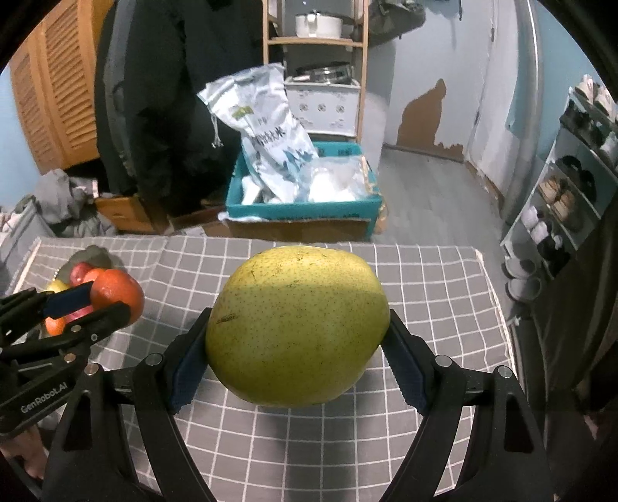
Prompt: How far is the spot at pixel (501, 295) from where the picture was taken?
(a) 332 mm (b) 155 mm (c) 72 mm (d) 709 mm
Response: d

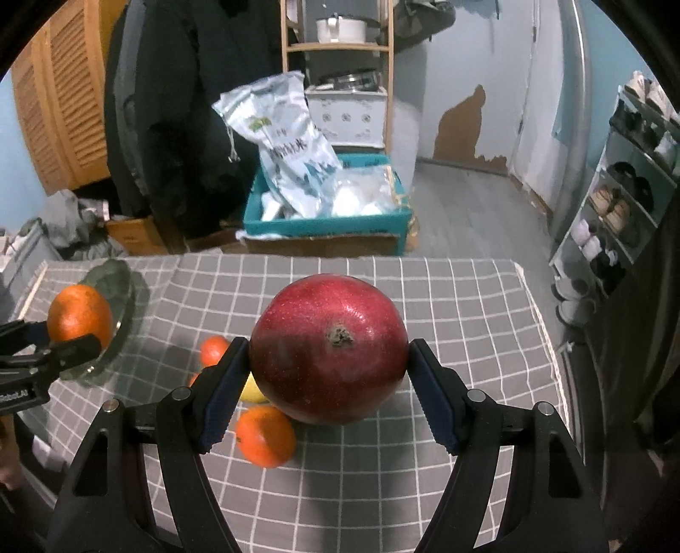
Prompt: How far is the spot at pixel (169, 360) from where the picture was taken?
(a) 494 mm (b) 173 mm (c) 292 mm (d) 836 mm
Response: c

